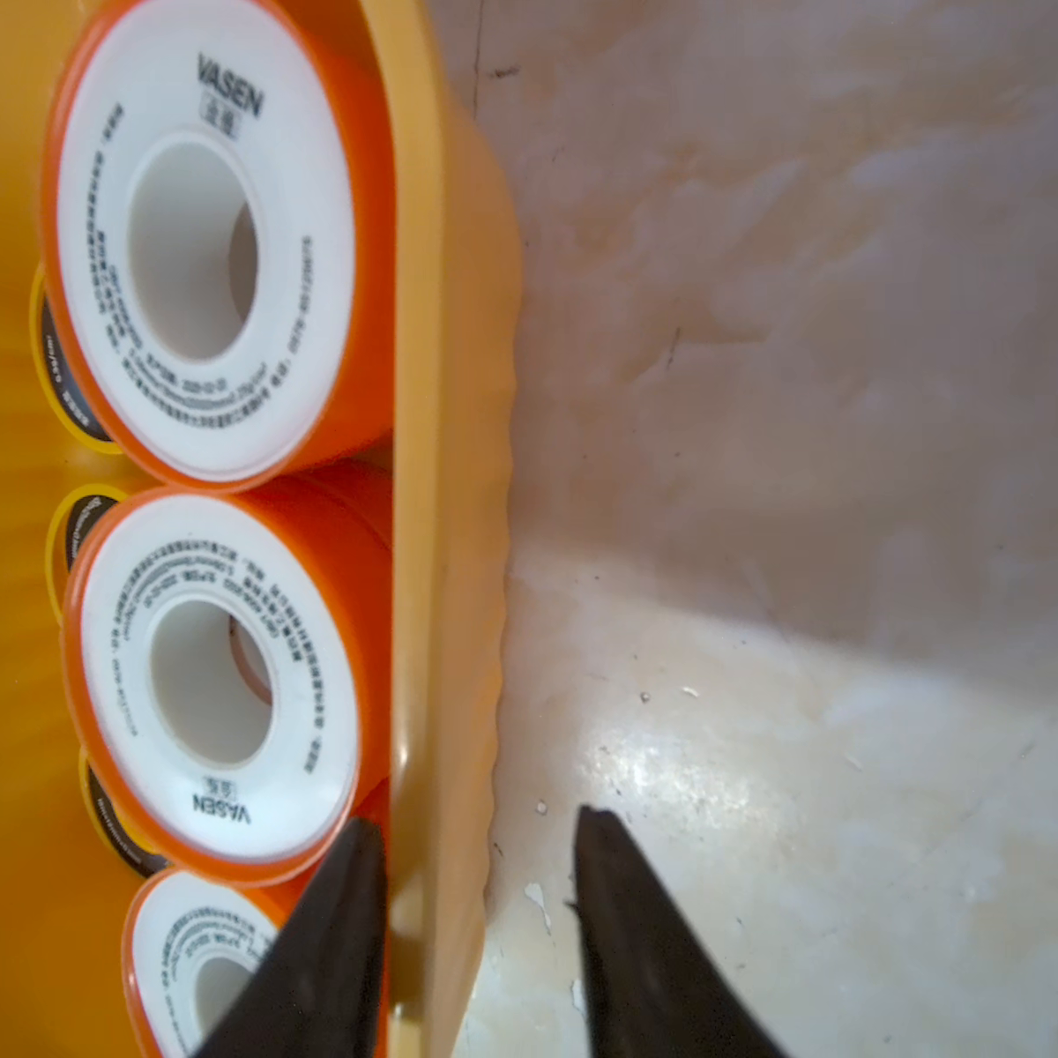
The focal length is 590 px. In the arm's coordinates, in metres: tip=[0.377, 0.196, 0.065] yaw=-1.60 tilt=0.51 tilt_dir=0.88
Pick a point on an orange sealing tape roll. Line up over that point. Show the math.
Orange sealing tape roll: pixel (219, 148)
Going straight down, the gripper lands at: (485, 854)
Error right in the picture ≈ -0.046 m
Error up in the picture ≈ 0.104 m
Picture right, in the arm's axes = (cos(yaw), sin(yaw)) = (cos(-1.60), sin(-1.60)) = (-0.029, -1.000)
Picture up, in the arm's axes = (-sin(yaw), cos(yaw)) = (1.000, -0.029)
Move = error right × picture right + error up × picture up = -0.046 × (-0.029, -1.000) + 0.104 × (1.000, -0.029) = (0.105, 0.043) m
Target = tip + move = (0.377, 0.196) + (0.105, 0.043) = (0.482, 0.239) m
Length of the move = √(0.105² + 0.043²) = 0.113 m
Lined up already (within 0.02 m)? 0.113 ≥ 0.02, so no
